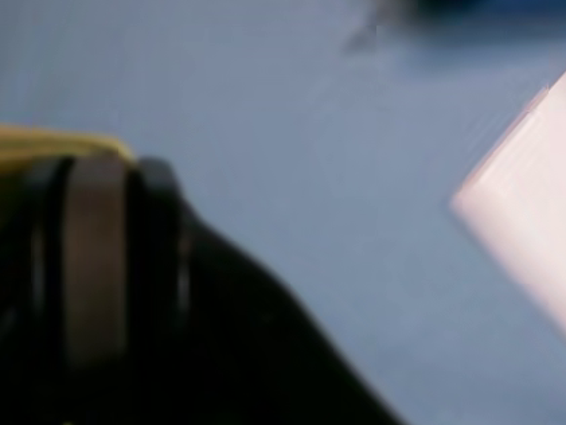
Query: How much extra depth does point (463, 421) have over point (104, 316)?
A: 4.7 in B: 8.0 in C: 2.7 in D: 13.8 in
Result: B
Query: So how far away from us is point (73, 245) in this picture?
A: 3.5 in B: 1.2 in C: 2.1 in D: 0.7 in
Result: A
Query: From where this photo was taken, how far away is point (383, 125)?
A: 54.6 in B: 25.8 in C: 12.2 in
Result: C
